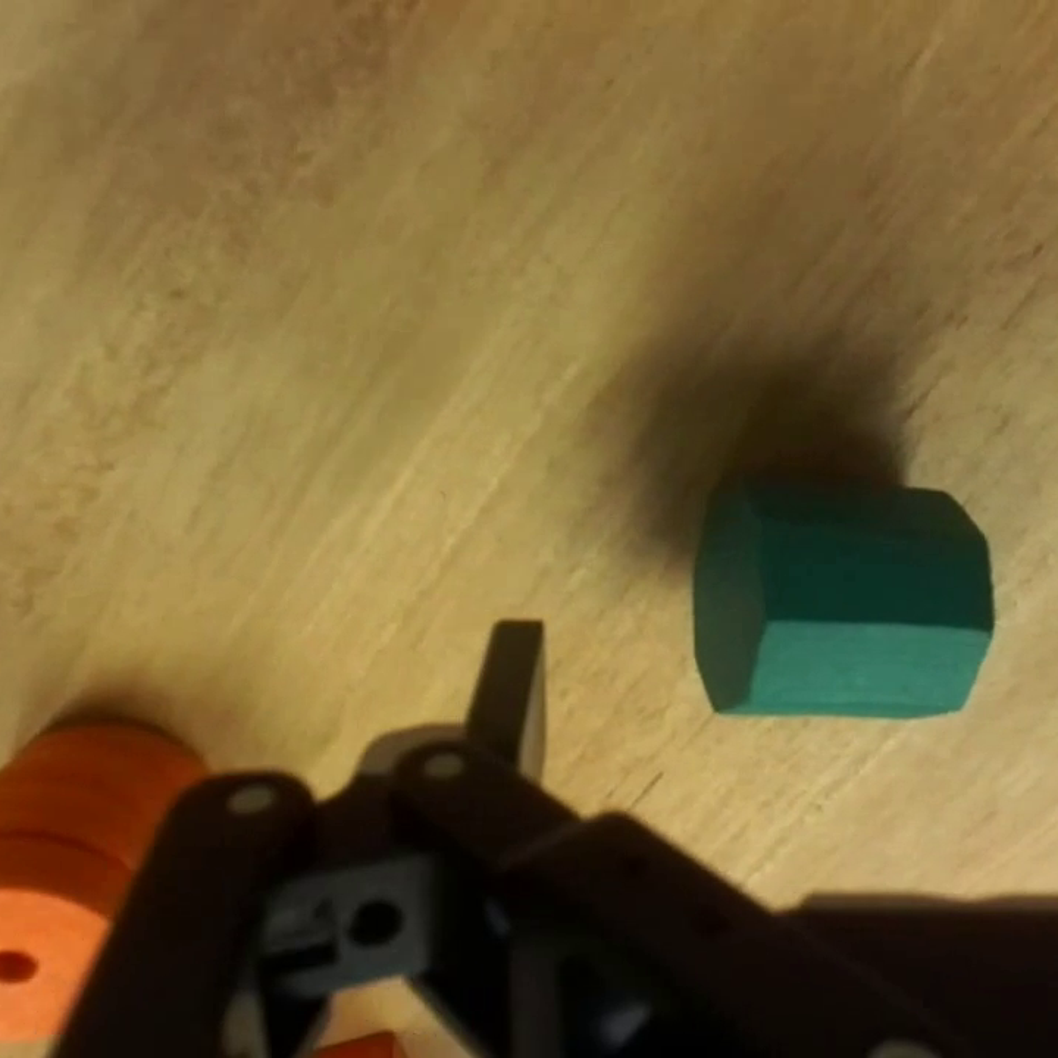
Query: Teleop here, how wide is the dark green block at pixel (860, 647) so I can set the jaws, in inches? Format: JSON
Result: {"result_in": 2.0}
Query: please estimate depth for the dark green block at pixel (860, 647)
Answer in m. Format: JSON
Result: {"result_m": 0.163}
